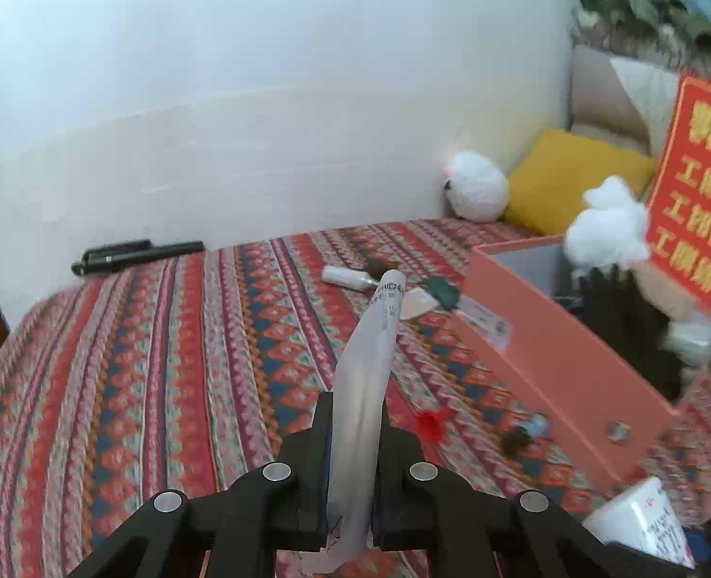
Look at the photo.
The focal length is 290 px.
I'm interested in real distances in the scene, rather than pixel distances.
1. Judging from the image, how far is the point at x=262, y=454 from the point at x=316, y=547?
24cm.
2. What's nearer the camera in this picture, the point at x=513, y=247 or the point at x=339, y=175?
The point at x=513, y=247.
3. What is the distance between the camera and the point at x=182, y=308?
45cm.
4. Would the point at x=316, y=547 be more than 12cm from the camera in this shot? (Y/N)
N.
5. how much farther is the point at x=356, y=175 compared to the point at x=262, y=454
44cm.
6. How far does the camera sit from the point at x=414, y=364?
38cm.
